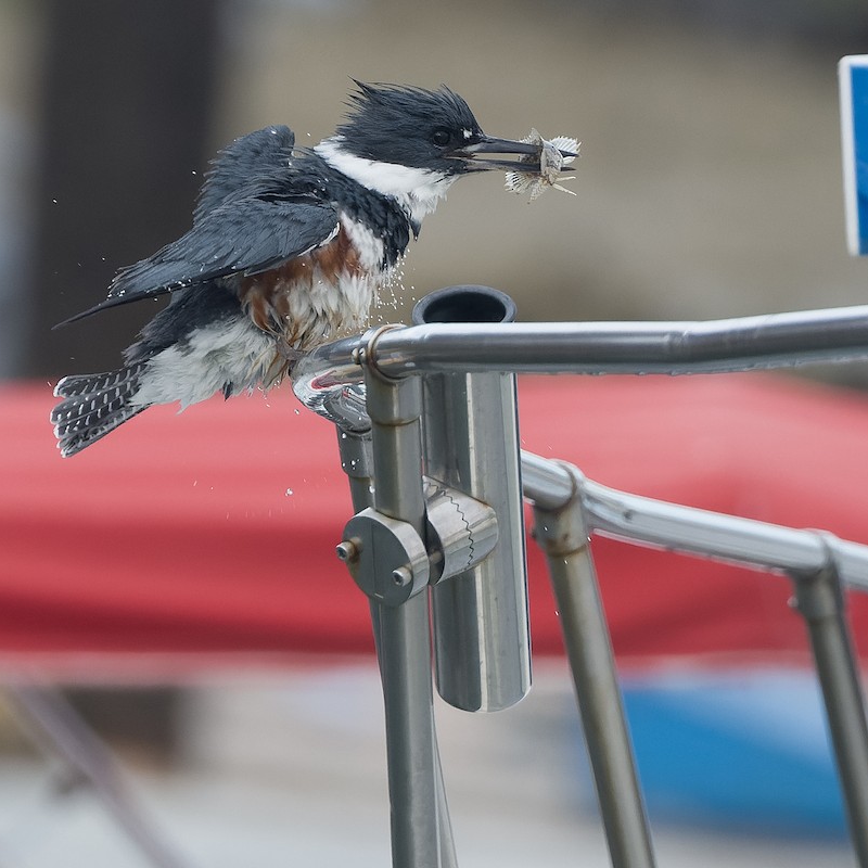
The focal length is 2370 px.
sensor-to-belted kingfisher distance	134 cm.
measured distance the belted kingfisher @ x=285, y=254 to the metal clamp @ x=384, y=557	19 cm.
range to the metal bracket @ x=412, y=552	127 cm.
